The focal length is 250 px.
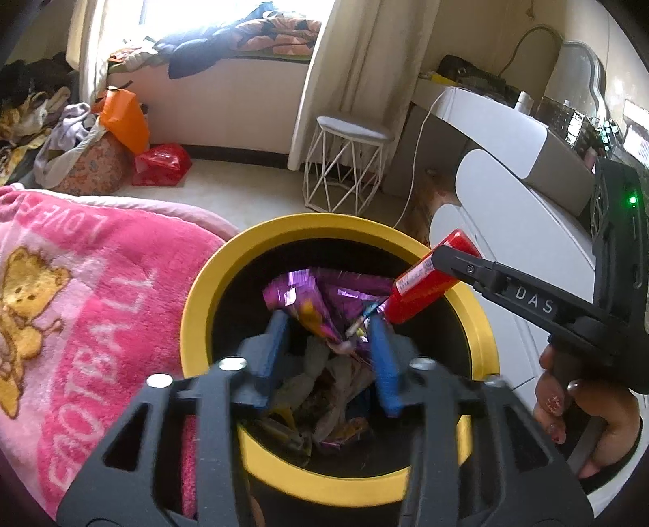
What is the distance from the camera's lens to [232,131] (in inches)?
48.83

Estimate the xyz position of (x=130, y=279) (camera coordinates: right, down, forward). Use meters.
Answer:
(-0.185, 0.020, 0.186)

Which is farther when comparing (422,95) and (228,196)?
(228,196)

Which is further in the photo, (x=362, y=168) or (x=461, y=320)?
(x=362, y=168)

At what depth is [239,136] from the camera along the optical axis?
4.173ft

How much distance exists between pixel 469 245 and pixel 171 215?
315 mm

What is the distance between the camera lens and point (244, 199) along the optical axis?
3.765 feet

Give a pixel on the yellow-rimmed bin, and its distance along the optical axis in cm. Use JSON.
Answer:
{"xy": [195, 308], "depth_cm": 15.7}

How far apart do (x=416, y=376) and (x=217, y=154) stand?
62.55 inches

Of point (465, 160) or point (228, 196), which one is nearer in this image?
point (465, 160)

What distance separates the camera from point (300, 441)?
0.265 metres

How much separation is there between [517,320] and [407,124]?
110.8 cm

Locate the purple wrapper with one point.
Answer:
(321, 302)

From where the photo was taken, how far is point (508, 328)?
1.266ft

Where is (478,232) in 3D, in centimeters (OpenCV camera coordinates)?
(38.8, -6.5, 54.1)

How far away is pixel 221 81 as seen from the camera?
1011mm

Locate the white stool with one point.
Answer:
[349, 170]

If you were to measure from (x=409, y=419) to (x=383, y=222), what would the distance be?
3.987ft

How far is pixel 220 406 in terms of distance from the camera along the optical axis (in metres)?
0.058

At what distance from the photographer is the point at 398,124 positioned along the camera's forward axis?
1122 millimetres

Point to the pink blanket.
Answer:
[81,292]
